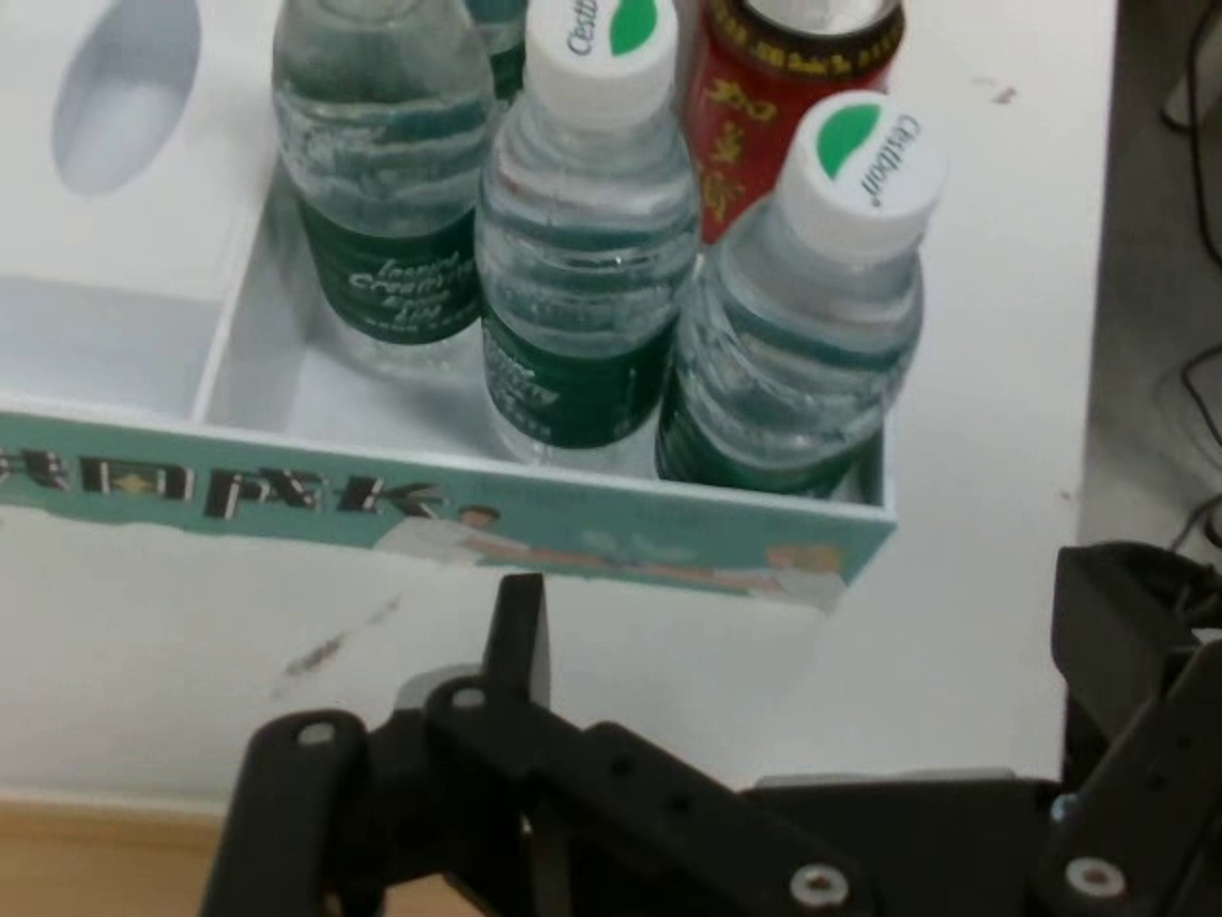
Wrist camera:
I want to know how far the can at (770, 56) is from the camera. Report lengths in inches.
Roughly 13.7 inches.
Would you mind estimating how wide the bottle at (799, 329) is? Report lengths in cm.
Something like 5.2 centimetres.
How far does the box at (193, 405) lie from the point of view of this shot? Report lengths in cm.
Its depth is about 31.8 centimetres.
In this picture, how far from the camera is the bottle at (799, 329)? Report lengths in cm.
Maybe 26.1 centimetres.
